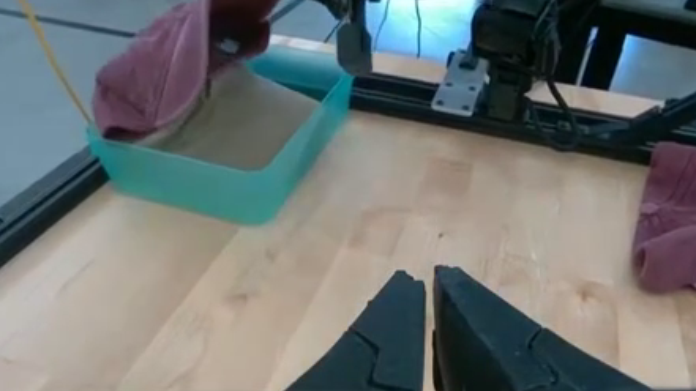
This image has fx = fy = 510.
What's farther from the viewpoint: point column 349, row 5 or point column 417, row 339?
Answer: point column 349, row 5
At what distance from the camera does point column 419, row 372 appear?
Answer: 0.064m
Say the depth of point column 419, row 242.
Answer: 0.454m
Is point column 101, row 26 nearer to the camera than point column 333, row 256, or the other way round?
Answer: point column 333, row 256
